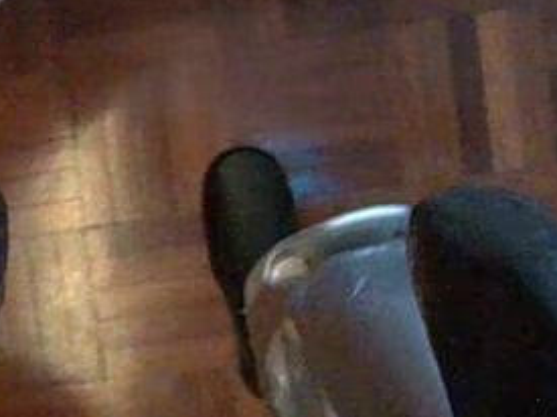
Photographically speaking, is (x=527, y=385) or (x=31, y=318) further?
(x=31, y=318)

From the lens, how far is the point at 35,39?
616 mm

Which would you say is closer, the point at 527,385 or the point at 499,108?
the point at 527,385

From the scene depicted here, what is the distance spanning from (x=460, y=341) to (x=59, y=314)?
1.945 feet

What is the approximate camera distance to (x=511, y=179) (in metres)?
0.675

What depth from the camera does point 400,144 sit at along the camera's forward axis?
0.661 meters

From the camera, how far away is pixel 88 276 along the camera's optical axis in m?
0.647

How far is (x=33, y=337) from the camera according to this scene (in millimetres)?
650

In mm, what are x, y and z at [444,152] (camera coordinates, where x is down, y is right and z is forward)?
(-45, 126, 667)

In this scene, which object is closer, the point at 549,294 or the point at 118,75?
the point at 549,294

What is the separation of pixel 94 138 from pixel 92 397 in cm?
21.1

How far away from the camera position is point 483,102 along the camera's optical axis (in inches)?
26.22

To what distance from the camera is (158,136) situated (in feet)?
2.091

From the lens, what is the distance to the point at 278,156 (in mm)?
651

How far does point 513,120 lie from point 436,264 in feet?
1.961

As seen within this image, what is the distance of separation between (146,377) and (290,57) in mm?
280

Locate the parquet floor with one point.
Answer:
(349, 53)

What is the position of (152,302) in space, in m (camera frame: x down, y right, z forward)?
(0.075, -0.102, 0.655)
